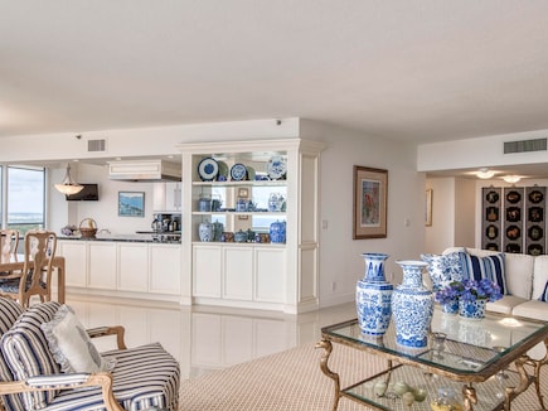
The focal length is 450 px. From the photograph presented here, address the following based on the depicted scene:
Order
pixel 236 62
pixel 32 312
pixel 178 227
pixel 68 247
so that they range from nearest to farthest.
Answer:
pixel 32 312
pixel 236 62
pixel 68 247
pixel 178 227

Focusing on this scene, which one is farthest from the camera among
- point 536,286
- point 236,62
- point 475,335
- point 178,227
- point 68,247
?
point 178,227

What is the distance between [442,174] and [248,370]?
245 inches

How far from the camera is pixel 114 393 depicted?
2.00 m

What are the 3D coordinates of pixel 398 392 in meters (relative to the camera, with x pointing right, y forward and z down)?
(0.72, 2.59, 1.09)

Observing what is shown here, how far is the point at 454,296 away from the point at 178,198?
256 inches

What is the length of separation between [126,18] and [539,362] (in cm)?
342

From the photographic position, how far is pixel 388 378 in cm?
289

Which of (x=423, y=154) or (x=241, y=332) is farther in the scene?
(x=423, y=154)

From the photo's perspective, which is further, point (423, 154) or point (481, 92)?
point (423, 154)

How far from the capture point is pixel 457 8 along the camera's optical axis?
2.62 metres

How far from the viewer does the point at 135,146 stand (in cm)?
671

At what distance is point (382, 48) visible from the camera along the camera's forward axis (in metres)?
3.27

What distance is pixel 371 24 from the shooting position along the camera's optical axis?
9.38 feet

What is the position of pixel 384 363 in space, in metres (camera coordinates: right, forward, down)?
(0.93, 3.74, 1.33)

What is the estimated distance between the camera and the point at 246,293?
19.5 ft

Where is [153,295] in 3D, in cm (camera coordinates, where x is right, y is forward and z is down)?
(-176, 649, 131)

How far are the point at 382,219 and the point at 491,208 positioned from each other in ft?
12.3

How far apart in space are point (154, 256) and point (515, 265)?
4616mm

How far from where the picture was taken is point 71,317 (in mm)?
2282

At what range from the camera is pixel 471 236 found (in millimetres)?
10303

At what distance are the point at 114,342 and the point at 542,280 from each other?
4.21 meters

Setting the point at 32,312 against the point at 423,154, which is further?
the point at 423,154
